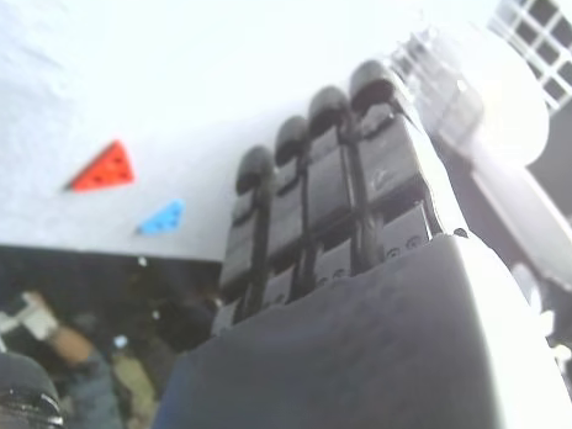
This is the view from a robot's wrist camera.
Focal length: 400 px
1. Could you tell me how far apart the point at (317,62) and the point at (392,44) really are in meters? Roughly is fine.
roughly 0.11 meters
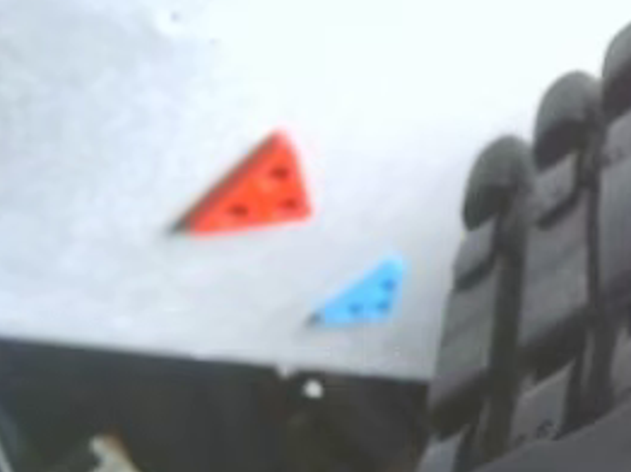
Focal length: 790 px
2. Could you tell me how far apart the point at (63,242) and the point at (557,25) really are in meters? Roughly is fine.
roughly 0.21 meters
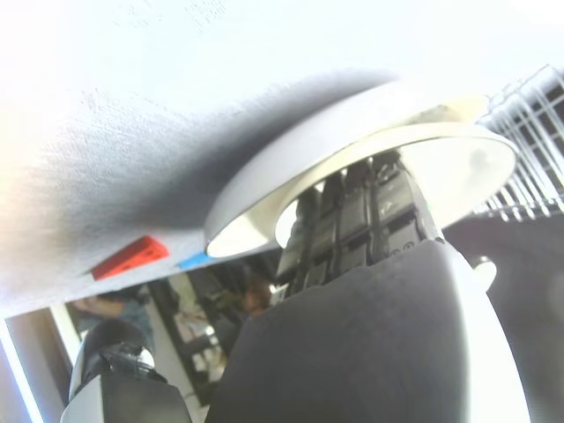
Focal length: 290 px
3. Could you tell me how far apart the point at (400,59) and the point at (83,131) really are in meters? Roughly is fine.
roughly 0.12 meters
